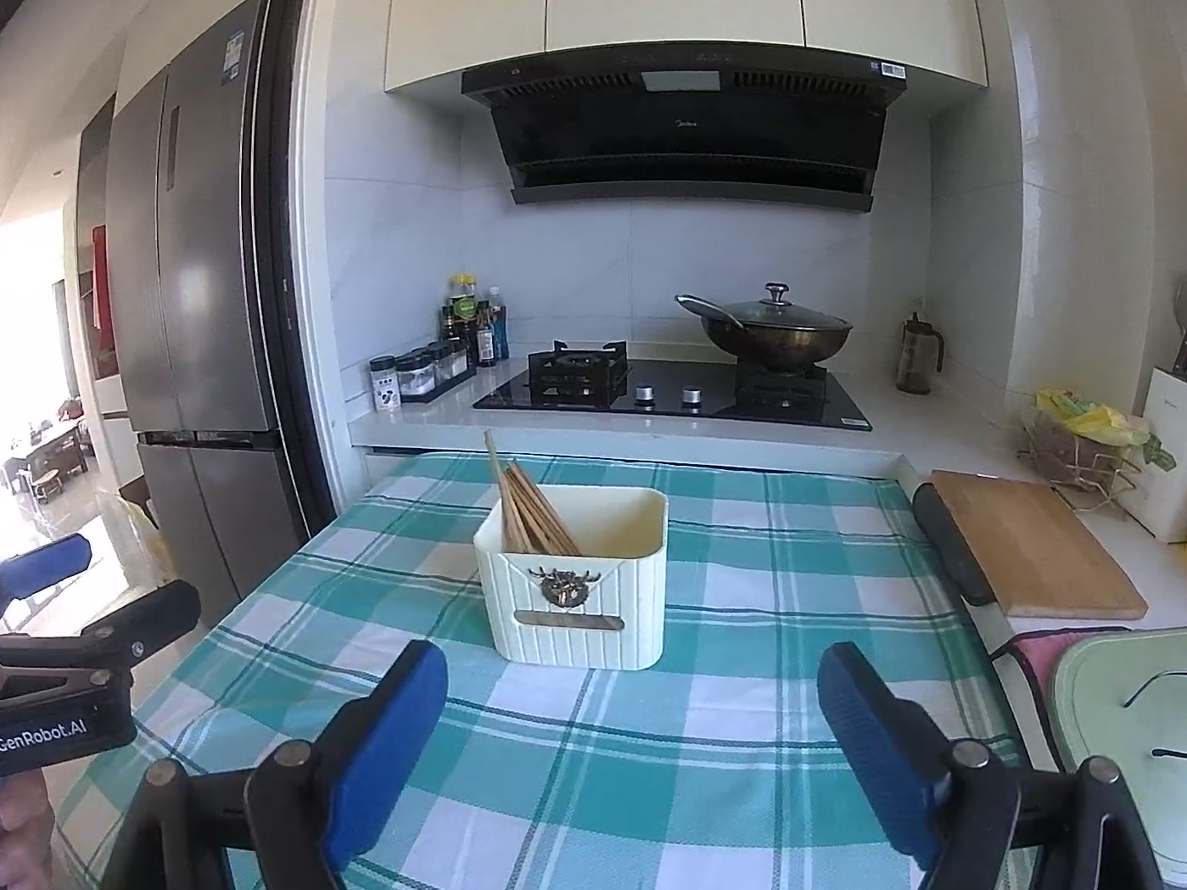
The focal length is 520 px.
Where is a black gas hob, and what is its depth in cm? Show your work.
Location: (570, 379)
Edges: (521, 374), (846, 392)
Span in pixels = sqrt((846 - 521)^2 + (392 - 374)^2) = 325 px
Actual span ≈ 70.5 cm
Distance = focal length * actual span / span in pixels = 520 * 70.5 / 325 = 112.8 cm
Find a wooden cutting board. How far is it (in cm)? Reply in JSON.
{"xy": [1042, 560], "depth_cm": 44.6}
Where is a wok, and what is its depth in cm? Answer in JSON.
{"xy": [777, 333], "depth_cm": 89.7}
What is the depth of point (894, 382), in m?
1.207
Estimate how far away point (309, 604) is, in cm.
52.5
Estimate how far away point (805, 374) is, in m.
0.999
